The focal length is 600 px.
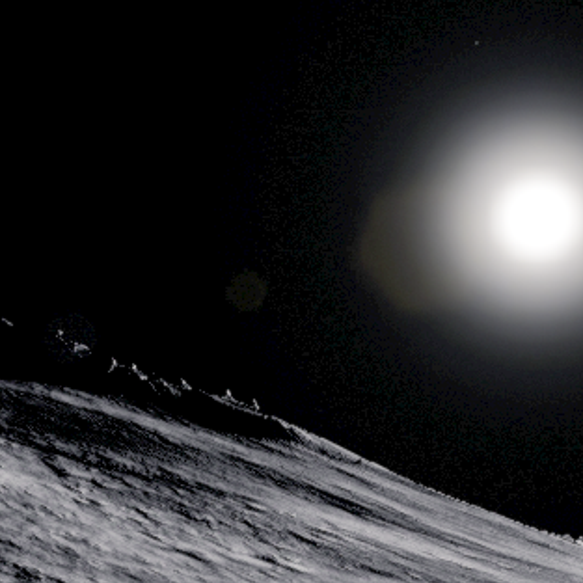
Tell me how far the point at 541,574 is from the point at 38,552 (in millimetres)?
31631

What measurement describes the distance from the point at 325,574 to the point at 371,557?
603 cm

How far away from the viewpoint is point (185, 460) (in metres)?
37.6

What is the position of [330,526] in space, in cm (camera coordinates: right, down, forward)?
(157, 1142, 2913)

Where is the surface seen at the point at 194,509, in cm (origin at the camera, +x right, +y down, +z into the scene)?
(-398, 875, 2299)

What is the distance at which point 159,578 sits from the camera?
11392 mm

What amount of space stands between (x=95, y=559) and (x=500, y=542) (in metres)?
46.0

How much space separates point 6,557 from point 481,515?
74533 millimetres

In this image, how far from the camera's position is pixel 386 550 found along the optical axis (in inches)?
1033

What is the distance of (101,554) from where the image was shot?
12.2m

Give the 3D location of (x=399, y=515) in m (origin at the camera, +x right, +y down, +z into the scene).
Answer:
(7.48, 16.99, 46.53)

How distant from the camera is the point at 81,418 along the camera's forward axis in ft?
135

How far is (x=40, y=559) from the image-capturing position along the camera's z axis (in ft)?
33.8

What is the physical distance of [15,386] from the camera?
47.8 metres

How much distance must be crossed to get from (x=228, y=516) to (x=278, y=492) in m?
14.2

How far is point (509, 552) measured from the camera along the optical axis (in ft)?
147

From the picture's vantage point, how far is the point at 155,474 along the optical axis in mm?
30048
